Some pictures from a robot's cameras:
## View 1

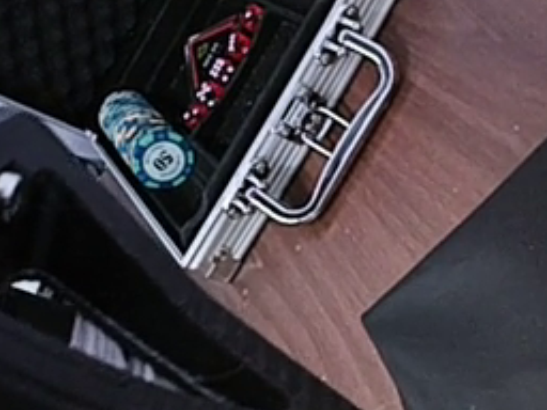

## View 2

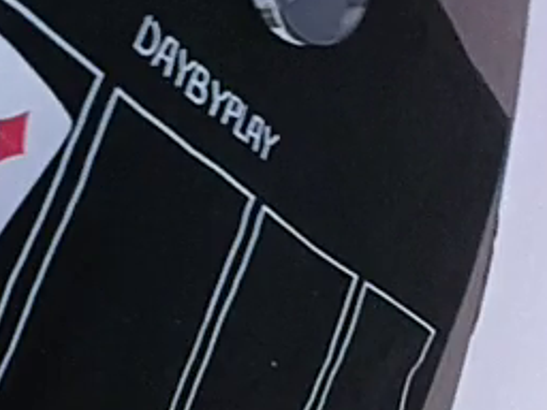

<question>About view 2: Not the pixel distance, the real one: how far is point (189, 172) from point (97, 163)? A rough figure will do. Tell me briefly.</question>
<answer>Around 4cm, point to point.</answer>
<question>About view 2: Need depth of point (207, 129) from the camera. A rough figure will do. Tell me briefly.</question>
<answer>I'd say 22cm.</answer>
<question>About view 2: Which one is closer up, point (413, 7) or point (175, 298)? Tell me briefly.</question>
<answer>Point (175, 298) is the nearer one.</answer>
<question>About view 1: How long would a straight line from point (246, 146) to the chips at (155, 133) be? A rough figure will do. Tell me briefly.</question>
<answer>9cm or so.</answer>
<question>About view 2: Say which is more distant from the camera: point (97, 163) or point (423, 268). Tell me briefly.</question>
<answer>Probably point (423, 268).</answer>
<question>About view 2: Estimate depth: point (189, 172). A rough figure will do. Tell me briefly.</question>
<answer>Looks like 22cm.</answer>
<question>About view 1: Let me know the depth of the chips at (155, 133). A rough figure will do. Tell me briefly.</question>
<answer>About 46cm from the camera.</answer>
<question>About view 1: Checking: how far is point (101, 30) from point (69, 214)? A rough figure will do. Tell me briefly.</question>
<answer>That's roughly 45cm.</answer>
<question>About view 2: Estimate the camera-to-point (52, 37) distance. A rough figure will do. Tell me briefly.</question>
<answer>I'd estimate 17cm.</answer>
